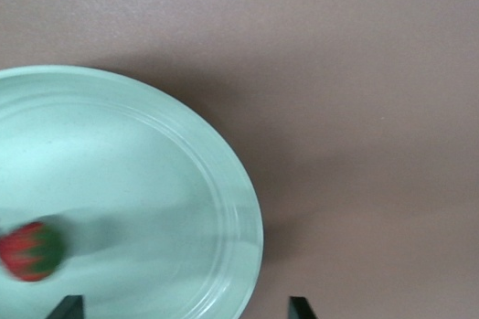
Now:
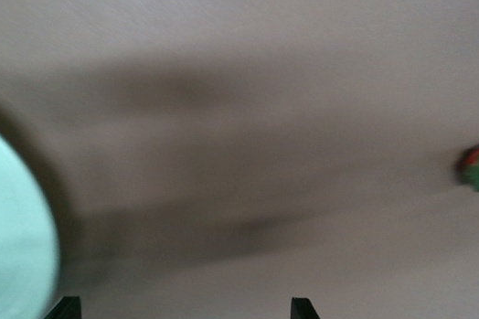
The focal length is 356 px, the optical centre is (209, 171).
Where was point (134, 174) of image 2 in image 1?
[320, 171]
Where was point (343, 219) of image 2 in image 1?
out of view
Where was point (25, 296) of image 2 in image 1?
[219, 299]
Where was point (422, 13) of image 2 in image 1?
out of view
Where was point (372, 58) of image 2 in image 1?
out of view
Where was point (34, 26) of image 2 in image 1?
[242, 32]
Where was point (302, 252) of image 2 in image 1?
[467, 240]
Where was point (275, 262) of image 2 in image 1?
[440, 251]
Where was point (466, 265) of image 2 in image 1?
out of view
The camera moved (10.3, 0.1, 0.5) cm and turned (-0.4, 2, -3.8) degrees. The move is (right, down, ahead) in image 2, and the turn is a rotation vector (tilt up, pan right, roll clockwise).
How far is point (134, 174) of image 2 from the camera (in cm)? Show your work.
In image 1: (320, 171)
Lens distortion: small
Without the rotation = (320, 171) rotated by (0.4, -2, 3.8) degrees = (306, 175)
Parallax in x = 306 − 134 = 172 px
Pixels from centre = 306 − 209 = 97 px
Depth = (focal length × move right − pixels from centre × move ahead) ÷ parallax = (356 × 10.3 − 97 × 0.5) ÷ 172 = (3666.8 − 48.5) ÷ 172 = 3618.3 ÷ 172 = 21.0 cm
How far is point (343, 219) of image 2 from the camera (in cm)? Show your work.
In image 1: out of view, so can't triangulate
Estimated depth ≈ 24.1 cm
